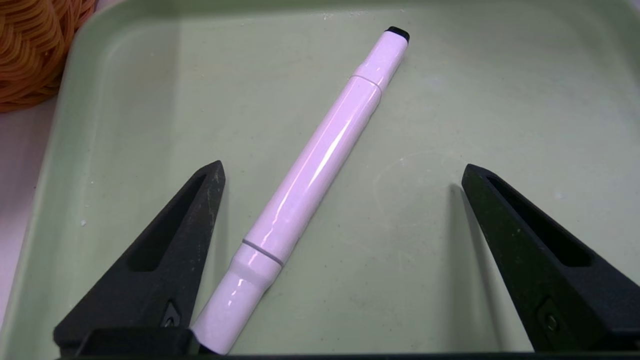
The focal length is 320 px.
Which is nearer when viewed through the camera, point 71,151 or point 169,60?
point 71,151

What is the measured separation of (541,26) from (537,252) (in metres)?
0.149

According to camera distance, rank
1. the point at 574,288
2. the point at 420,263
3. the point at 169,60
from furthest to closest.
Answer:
the point at 169,60, the point at 420,263, the point at 574,288

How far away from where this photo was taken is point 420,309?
114 millimetres

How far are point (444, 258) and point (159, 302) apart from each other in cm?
9.7

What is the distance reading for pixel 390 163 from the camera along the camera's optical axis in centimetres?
13.6

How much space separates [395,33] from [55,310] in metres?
0.172

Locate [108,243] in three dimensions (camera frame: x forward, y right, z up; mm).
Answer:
(120, -79, -23)

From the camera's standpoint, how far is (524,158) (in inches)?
5.46

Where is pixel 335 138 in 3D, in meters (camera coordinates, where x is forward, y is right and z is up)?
(0.123, 0.006, 0.017)

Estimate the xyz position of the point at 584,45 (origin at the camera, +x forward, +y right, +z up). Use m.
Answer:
(0.165, 0.137, 0.071)

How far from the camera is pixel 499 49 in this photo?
0.163 meters

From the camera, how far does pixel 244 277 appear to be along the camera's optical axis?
102 mm

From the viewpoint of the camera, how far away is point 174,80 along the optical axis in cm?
15.0

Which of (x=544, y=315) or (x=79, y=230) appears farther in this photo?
(x=79, y=230)

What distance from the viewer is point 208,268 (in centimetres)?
11.8

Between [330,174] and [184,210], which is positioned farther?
[330,174]

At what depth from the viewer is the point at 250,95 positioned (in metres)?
0.148

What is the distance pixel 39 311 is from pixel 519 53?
0.230 meters

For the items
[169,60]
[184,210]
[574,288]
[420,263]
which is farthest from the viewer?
[169,60]

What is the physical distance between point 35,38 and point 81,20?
1.44 inches

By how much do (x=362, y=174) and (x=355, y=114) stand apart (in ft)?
0.080

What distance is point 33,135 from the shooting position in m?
0.137
